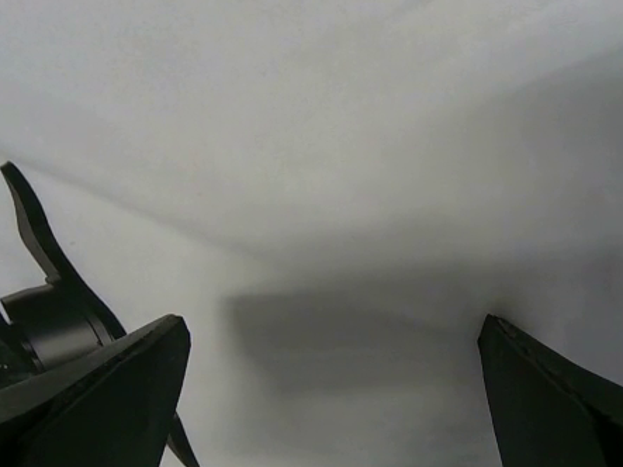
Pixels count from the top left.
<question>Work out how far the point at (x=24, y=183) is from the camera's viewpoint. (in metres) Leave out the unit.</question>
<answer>0.180</answer>
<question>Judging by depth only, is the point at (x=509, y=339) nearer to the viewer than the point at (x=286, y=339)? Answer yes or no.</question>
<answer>yes</answer>
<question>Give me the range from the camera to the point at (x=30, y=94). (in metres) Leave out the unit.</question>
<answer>0.170</answer>
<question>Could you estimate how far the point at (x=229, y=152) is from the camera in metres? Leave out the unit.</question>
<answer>0.154</answer>
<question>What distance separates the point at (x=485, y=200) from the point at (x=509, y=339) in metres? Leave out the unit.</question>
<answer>0.035</answer>
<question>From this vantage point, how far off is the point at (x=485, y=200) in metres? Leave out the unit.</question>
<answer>0.134</answer>
